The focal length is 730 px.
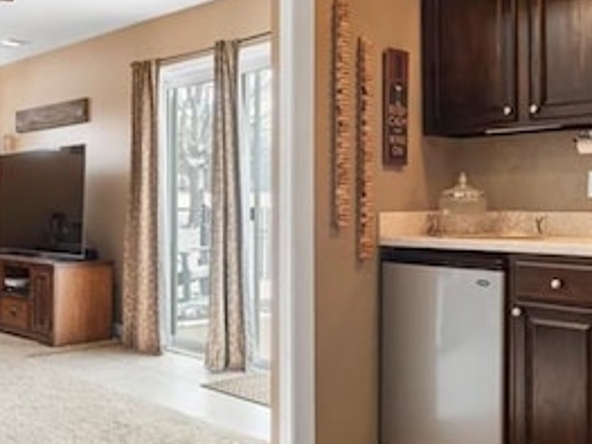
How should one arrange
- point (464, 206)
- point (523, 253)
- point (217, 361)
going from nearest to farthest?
point (523, 253) < point (464, 206) < point (217, 361)

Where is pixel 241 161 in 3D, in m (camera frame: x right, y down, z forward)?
(-0.38, -0.42, 4.98)

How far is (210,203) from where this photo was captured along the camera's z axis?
202 inches

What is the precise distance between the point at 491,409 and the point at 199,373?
95.6 inches

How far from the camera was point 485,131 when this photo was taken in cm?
335

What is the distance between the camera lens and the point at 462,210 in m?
3.50

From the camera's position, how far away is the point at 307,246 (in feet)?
9.46

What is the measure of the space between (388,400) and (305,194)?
1.02 metres

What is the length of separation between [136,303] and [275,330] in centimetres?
287

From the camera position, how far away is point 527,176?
3518 millimetres

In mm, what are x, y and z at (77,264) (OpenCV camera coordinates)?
(-1739, 339, 5694)

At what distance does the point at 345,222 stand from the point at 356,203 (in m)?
0.12

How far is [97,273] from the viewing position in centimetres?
581

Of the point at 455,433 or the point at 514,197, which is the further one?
the point at 514,197

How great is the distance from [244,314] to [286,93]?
2469 mm

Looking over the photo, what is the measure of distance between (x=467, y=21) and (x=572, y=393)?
1.65m

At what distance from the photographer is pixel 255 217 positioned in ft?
16.8

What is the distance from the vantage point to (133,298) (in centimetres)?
560

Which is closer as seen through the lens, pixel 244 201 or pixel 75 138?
pixel 244 201

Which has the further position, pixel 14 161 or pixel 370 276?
pixel 14 161

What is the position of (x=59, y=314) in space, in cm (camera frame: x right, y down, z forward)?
(-183, 71, 554)

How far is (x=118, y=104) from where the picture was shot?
19.9 feet

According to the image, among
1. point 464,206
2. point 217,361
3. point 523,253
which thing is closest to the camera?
point 523,253
